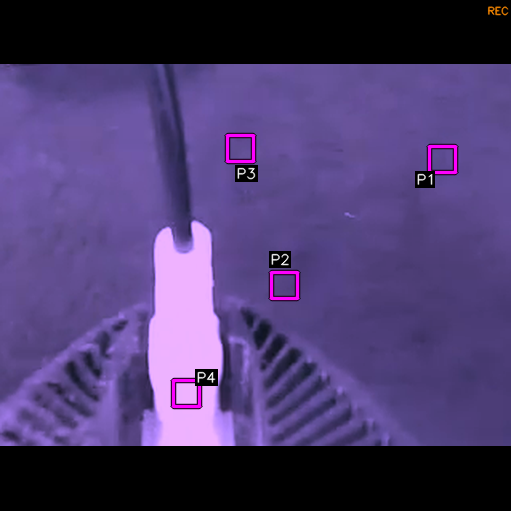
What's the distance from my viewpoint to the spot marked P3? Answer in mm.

193

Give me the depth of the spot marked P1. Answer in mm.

187

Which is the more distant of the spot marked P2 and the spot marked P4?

spot marked P2

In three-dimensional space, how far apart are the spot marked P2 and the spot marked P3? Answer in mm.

39

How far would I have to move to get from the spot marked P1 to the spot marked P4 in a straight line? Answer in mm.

103

